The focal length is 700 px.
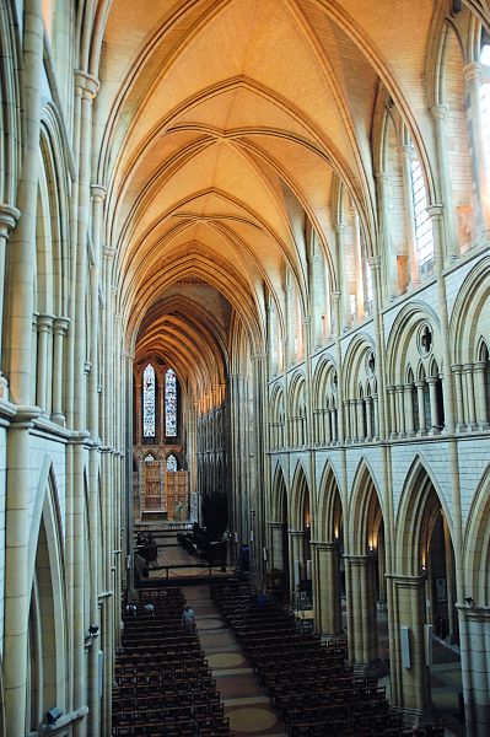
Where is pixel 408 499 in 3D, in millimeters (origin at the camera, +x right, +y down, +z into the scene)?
(4486, 3592, 19094)

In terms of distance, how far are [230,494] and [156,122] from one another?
29.3 metres

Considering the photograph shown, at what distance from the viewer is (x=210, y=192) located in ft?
99.6

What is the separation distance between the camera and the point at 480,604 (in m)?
15.6

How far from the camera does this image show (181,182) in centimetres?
2872

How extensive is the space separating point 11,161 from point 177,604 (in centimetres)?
2846

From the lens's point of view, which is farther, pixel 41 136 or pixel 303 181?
pixel 303 181

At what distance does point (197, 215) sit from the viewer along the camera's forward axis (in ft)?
108

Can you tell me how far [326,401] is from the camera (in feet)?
88.6

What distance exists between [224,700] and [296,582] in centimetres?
1161

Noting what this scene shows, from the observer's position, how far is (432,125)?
18016mm

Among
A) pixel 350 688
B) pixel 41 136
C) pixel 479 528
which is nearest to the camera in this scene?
pixel 41 136

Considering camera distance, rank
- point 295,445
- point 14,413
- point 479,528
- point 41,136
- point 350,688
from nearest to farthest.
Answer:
point 14,413, point 41,136, point 479,528, point 350,688, point 295,445

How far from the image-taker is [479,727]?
15102mm

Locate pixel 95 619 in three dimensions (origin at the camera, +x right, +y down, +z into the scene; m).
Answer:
(-2.65, 4.44, 12.28)

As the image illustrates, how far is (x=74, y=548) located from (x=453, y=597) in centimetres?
2041

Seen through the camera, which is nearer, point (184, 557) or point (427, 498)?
point (427, 498)

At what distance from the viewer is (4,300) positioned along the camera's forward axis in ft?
20.9

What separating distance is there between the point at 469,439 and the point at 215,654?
47.9ft

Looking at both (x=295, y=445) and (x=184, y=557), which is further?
(x=184, y=557)

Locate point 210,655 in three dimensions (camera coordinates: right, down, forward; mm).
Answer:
(-1259, 10499, 25453)

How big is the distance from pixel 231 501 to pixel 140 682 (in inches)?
996

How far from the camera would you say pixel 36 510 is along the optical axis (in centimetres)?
752
